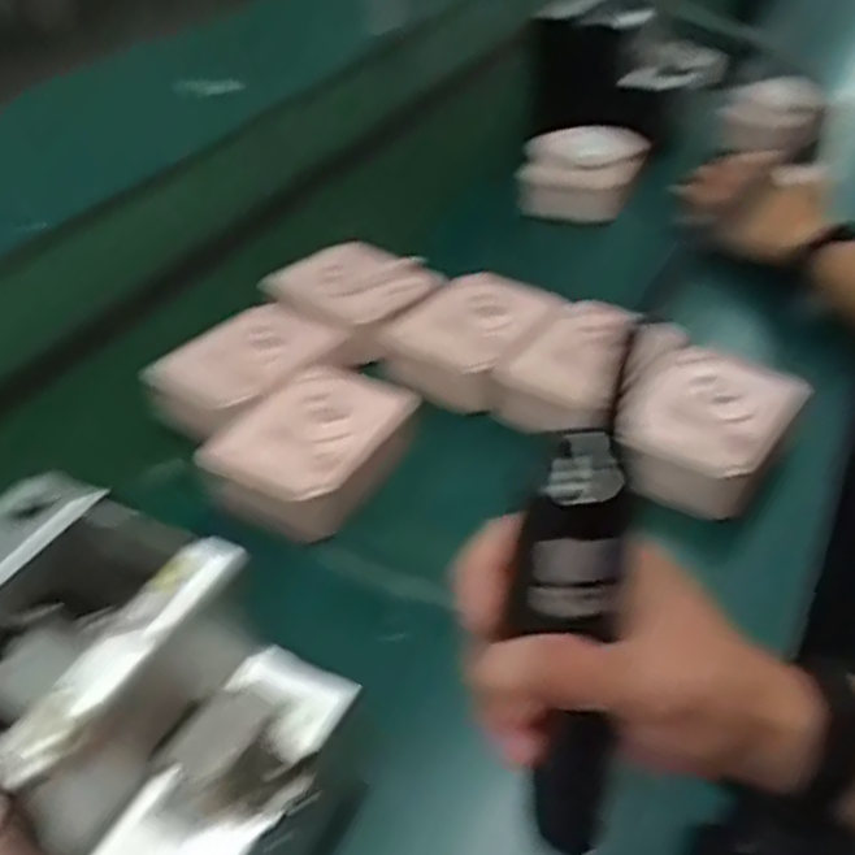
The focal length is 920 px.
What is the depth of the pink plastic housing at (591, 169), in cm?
100.1
